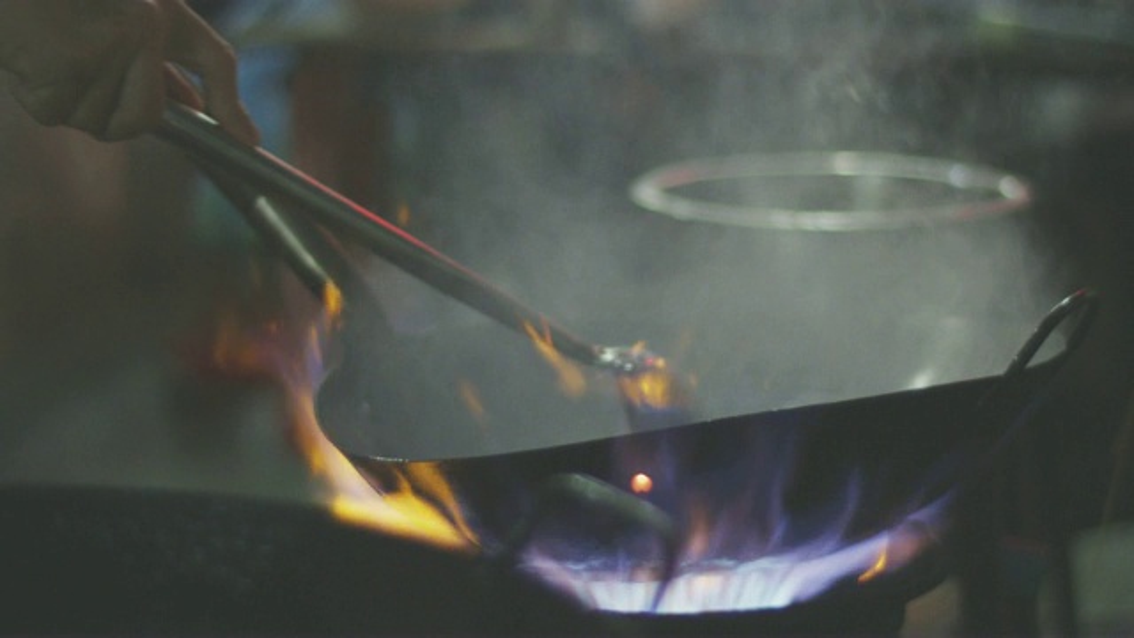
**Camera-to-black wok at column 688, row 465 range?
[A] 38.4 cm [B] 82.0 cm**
[B]

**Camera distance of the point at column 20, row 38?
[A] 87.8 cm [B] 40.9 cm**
[A]

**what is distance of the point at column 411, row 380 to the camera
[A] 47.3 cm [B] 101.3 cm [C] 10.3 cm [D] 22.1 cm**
[B]

